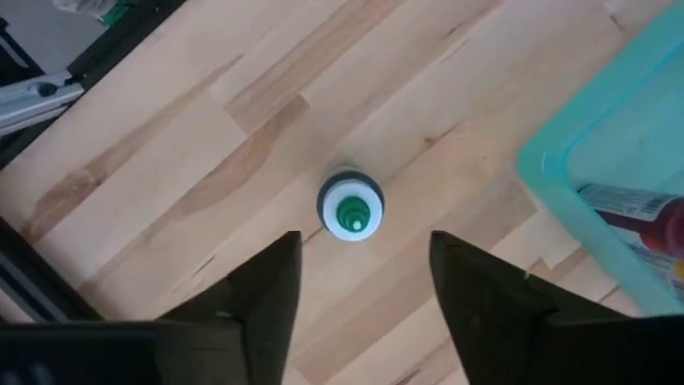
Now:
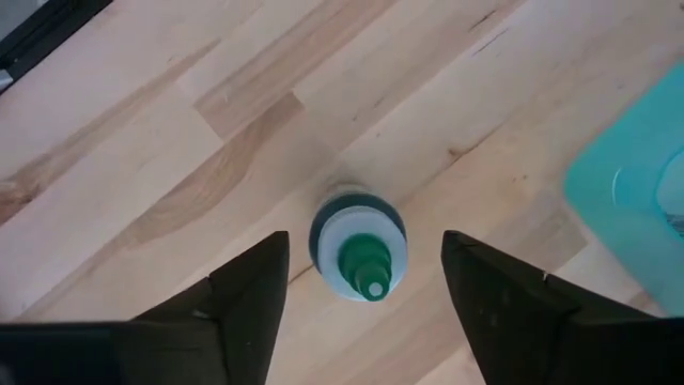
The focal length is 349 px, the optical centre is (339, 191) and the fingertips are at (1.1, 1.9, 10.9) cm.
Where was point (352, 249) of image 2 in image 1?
[343, 205]
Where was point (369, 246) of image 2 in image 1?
[354, 202]
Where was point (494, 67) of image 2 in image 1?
[460, 71]
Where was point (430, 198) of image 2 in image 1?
[409, 176]
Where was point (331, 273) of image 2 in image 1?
[333, 224]
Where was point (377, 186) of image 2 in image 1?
[368, 168]
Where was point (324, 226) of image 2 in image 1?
[325, 195]
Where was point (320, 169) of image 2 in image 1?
[323, 155]
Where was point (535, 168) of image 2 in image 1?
[493, 150]
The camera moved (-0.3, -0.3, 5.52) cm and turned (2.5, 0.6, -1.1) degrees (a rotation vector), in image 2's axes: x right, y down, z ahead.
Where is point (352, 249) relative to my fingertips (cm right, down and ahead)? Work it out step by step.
In image 1: (343, 205)
Lens distortion: small
Without the rotation = (343, 205) rotated by (-2.5, -0.6, 1.1) degrees = (339, 220)
Shift in y = 220 − 249 = -29 px
Pixels from centre = 220 − 191 = 29 px
Depth = (focal length × move down − pixels from centre × move ahead) / shift = (349 × (-0.3) − 29 × 5.52) / (-29) = (-104.7 − 160.08) / (-29) = -264.78 / (-29) = 9.1 cm
Right of the camera = (x − centre x) × depth / focal length = (352 − 339) × 9.1 / 349 = 0.3 cm
Down from the camera = (y − centre y) × depth / focal length = (249 − 191) × 9.1 / 349 = 1.5 cm
From the fingertips = (right, down, depth) − fingertips = (0.3, 1.5, 9.1) − (1.1, 1.9, 10.9) = (-0.8, -0.4, -1.8) cm
Would closing now pinch that exact spot? yes
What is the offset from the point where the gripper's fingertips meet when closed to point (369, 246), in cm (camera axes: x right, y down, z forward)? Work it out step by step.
In image 1: (354, 202)
Lens distortion: small
Without the rotation = (354, 202) rotated by (-2.5, -0.6, 1.1) degrees = (350, 218)
Shift in y = 218 − 246 = -28 px
Pixels from centre = 218 − 191 = 27 px
Depth = (focal length × move down − pixels from centre × move ahead) / shift = (349 × (-0.3) − 27 × 5.52) / (-28) = (-104.7 − 149.04) / (-28) = -253.74 / (-28) = 9.1 cm
Right of the camera = (x − centre x) × depth / focal length = (369 − 339) × 9.1 / 349 = 0.8 cm
Down from the camera = (y − centre y) × depth / focal length = (246 − 191) × 9.1 / 349 = 1.4 cm
From the fingertips = (right, down, depth) − fingertips = (0.8, 1.4, 9.1) − (1.1, 1.9, 10.9) = (-0.3, -0.5, -1.8) cm
Would closing now pinch that exact spot? maybe
